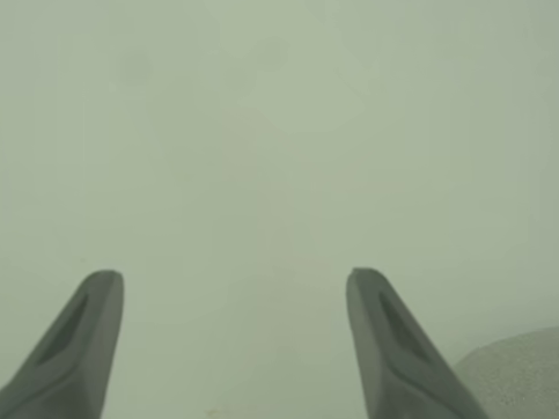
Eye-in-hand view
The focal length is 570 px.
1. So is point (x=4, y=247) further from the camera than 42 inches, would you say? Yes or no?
no
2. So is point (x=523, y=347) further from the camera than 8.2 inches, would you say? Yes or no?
yes
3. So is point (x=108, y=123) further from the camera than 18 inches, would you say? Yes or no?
yes
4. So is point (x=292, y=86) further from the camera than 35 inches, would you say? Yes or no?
no
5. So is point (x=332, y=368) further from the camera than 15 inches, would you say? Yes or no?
yes
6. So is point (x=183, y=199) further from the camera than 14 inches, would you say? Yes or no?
yes
